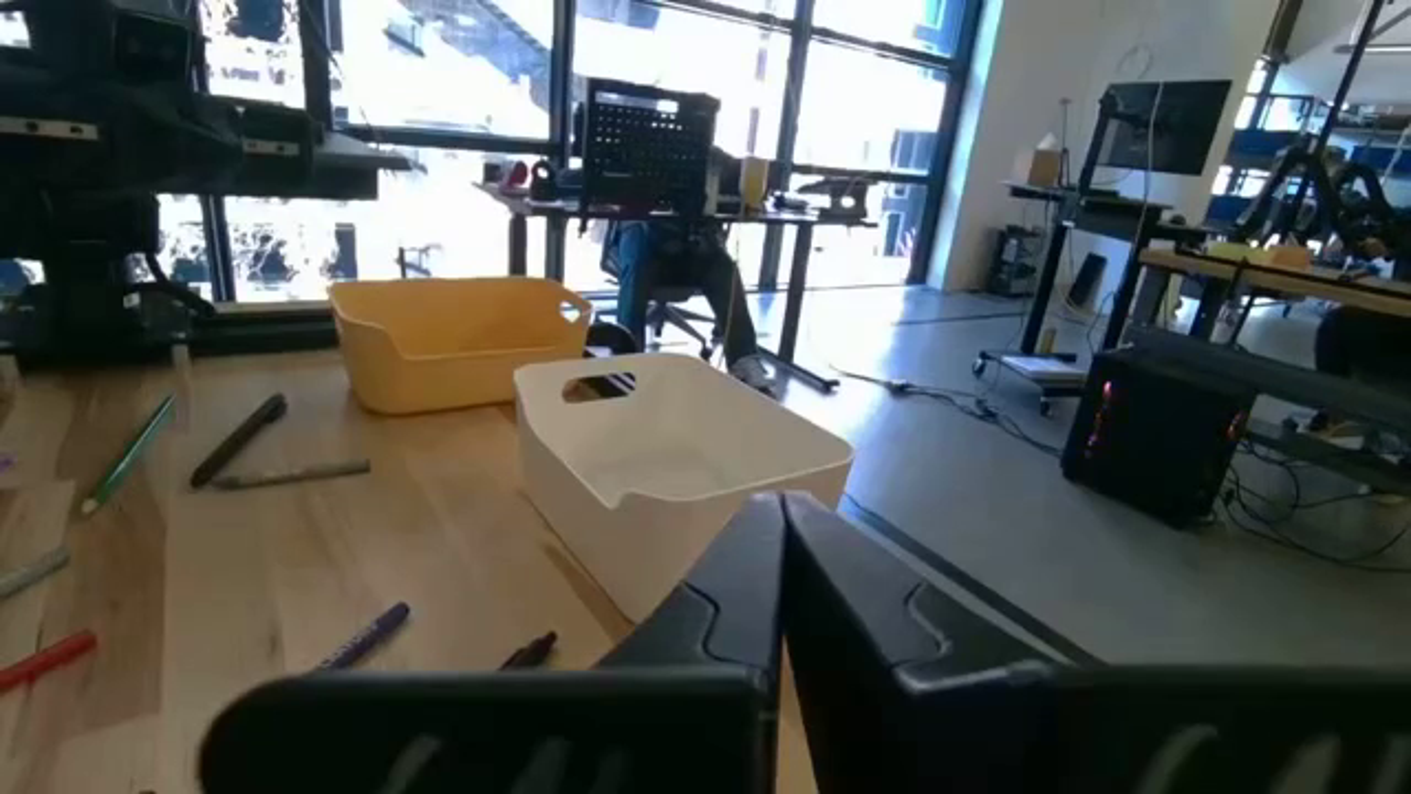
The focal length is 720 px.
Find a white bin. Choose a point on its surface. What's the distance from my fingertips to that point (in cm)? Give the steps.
Where the fingertips would meet: pixel (789, 521), depth ~ 10.9 cm
White bin: pixel (649, 462), depth ~ 51.9 cm
Ahead = object depth - fingertip depth = 51.9 - 10.9 = 41.0 cm
Right of the fingertips ~ -6.1 cm
Down from the fingertips ~ 2.7 cm
Straight-line distance = sqrt(ahead**2 + right**2 + down**2) = sqrt(41.0**2 + (-6.1)**2 + 2.7**2) = 41.5 cm
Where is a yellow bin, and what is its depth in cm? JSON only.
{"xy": [437, 334], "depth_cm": 65.8}
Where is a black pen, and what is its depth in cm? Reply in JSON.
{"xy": [272, 409], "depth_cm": 53.1}
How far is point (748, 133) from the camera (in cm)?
447.8
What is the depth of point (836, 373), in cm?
356.0
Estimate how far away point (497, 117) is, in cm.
361.0
